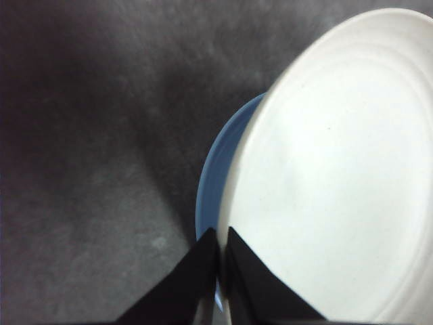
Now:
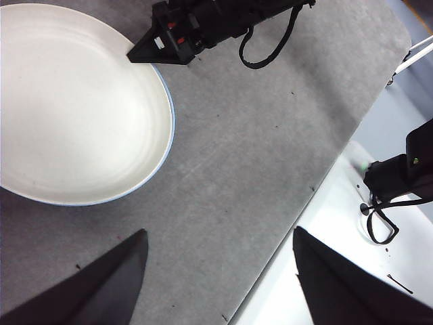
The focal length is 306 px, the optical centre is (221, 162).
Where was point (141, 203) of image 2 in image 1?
out of view
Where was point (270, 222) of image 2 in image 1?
out of view
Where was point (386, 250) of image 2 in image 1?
out of view
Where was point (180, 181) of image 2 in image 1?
out of view
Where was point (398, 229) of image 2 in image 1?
out of view
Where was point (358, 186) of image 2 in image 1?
out of view
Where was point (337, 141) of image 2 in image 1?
out of view
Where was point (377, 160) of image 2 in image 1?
out of view
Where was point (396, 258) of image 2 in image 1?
out of view
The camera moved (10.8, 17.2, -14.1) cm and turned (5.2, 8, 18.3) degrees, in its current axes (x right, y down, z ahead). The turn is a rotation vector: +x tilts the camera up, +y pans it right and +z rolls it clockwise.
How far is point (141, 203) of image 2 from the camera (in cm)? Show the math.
Same point in image 1: out of view, so can't triangulate
Estimated depth: about 32.9 cm
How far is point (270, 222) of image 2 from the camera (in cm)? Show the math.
Same point in image 1: out of view, so can't triangulate
Estimated depth: about 40.0 cm
